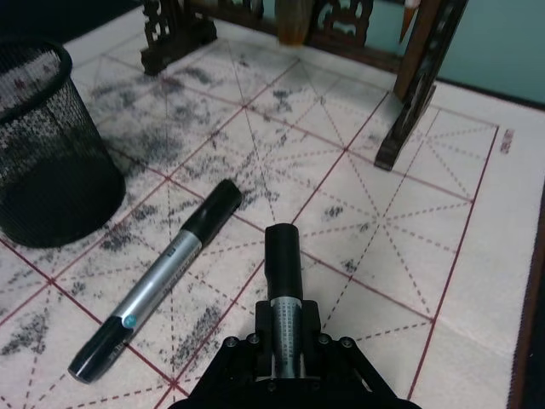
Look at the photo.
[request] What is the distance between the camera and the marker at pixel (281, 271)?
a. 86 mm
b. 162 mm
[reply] b. 162 mm
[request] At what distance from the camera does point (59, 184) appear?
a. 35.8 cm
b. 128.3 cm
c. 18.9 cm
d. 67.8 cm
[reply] c. 18.9 cm
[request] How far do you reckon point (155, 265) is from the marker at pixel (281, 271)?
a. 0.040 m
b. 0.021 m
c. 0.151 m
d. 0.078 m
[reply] d. 0.078 m
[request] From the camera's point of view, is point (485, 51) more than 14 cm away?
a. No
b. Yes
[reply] b. Yes
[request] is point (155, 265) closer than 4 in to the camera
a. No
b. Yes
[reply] a. No
